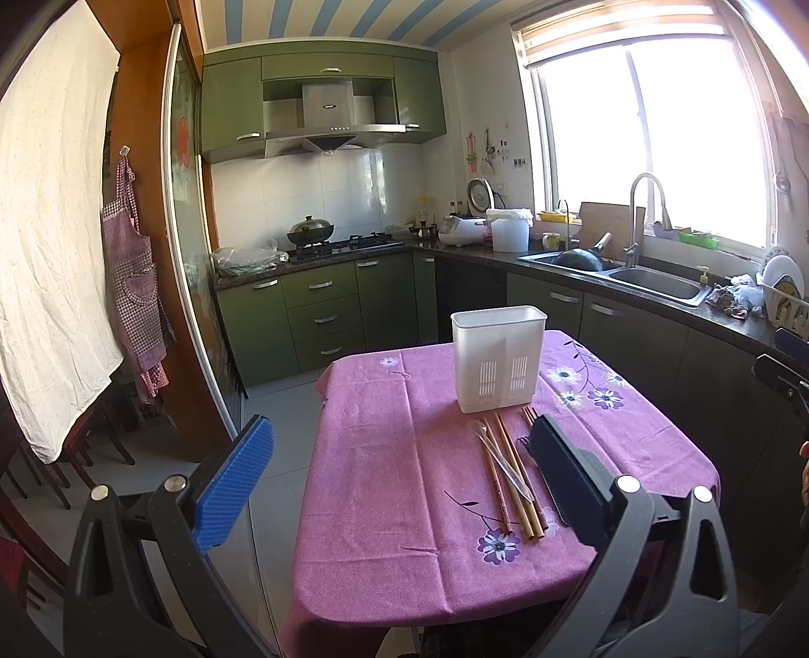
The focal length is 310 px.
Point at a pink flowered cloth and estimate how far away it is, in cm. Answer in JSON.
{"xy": [394, 544], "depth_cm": 29.0}
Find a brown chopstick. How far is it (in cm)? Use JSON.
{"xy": [529, 505], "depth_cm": 31.1}
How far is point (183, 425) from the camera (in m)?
1.216
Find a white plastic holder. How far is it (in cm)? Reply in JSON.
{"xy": [498, 343], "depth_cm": 44.9}
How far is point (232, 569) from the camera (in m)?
0.774
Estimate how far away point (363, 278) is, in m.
1.966
